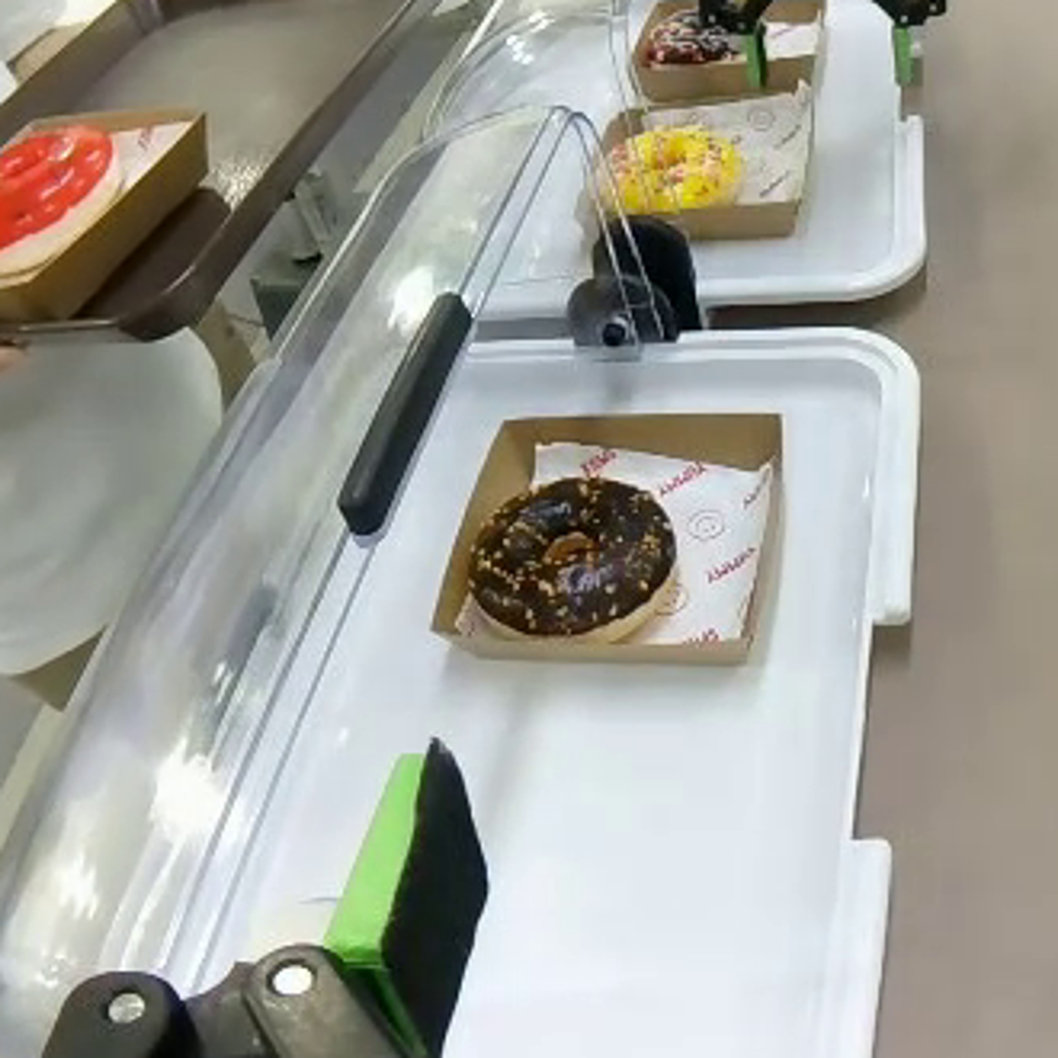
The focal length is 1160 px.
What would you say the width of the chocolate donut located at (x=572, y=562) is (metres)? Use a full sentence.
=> Edge to edge, the chocolate donut located at (x=572, y=562) spans 0.091 metres.
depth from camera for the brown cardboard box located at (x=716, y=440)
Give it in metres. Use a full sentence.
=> The picture puts the brown cardboard box located at (x=716, y=440) at a depth of 0.557 metres.
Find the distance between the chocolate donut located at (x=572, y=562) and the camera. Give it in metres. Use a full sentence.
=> Relative to the camera, the chocolate donut located at (x=572, y=562) sits at a depth of 0.506 metres.
